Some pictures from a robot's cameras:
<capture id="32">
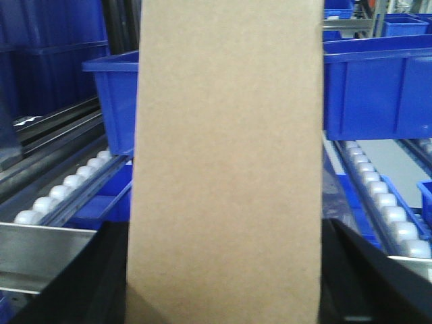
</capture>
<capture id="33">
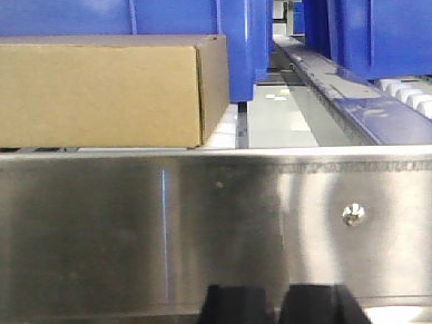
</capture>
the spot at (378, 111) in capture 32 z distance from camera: 63.1 cm
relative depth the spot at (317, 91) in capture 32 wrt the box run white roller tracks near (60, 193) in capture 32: -41.2 cm
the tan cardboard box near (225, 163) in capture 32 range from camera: 8.6 cm
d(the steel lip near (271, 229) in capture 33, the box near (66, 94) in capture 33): 12.3 cm
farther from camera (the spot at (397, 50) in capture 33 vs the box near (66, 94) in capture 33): the spot at (397, 50) in capture 33
